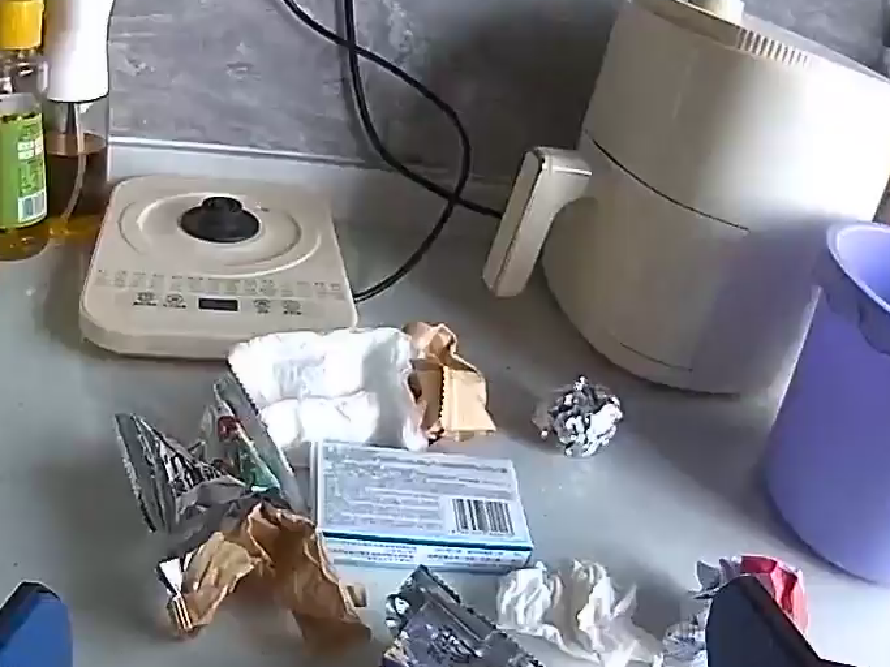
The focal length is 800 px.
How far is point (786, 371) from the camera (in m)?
0.558
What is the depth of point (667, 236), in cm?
49.2
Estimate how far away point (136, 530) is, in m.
0.363
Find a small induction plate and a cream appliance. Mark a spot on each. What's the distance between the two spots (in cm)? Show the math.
Small induction plate: at (164, 291), depth ≈ 48.7 cm
Cream appliance: at (729, 138), depth ≈ 44.6 cm
Gap across the image ≈ 36.0 cm
Depth gap = 48.7 - 44.6 = 4.1 cm
Straight-line distance = √(gap across the image² + depth gap²) = √(36.0² + 4.1²) = 36.2 cm
